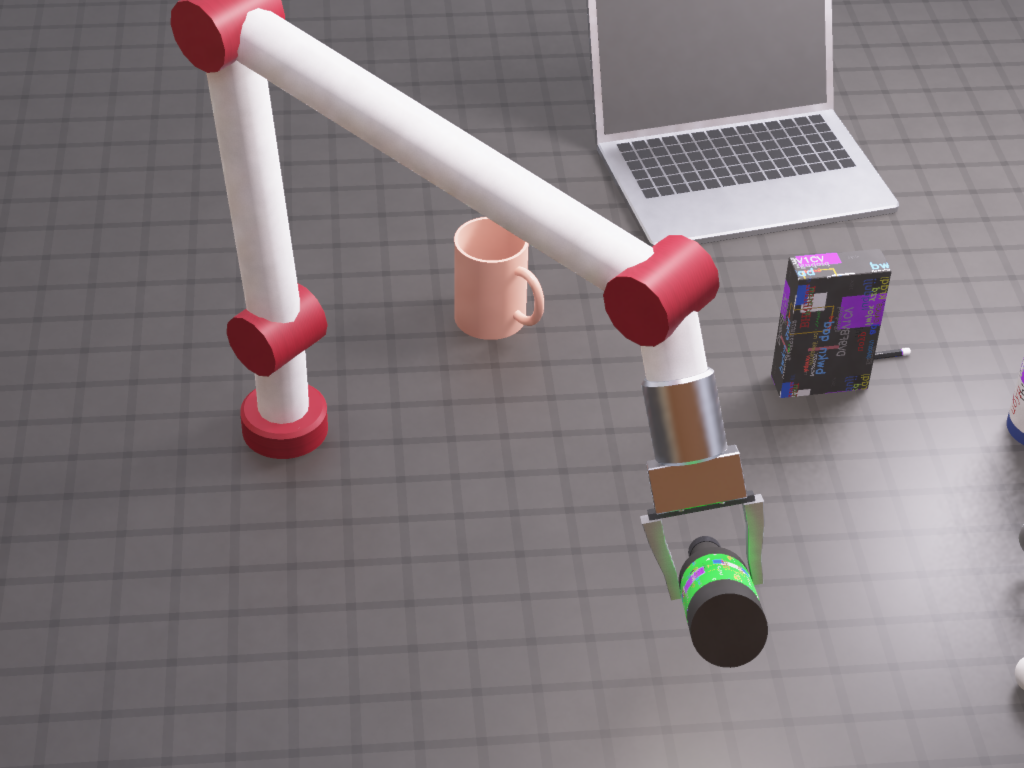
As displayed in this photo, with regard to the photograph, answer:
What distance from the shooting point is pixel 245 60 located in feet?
5.196

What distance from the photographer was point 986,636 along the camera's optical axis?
172.2 cm

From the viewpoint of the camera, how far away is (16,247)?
6.922ft

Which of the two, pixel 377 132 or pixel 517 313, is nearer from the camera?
pixel 377 132

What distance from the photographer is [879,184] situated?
2213mm

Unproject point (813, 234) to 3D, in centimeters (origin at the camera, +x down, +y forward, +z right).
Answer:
(-17.1, 215.9, 34.5)

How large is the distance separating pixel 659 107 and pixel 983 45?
49.4cm

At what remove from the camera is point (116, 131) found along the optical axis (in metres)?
2.279

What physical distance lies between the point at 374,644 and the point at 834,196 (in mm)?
835

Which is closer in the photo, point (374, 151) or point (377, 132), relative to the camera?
point (377, 132)

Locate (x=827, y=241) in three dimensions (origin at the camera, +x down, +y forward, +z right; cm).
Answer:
(-16.2, 215.0, 35.9)

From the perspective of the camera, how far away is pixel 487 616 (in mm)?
1726

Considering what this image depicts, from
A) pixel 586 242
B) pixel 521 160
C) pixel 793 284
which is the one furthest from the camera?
pixel 521 160

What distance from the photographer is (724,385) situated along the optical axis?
1.966 m

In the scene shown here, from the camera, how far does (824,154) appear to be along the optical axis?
2.254 m

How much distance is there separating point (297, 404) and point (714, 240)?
558 millimetres

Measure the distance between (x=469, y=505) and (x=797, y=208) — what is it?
0.599 metres
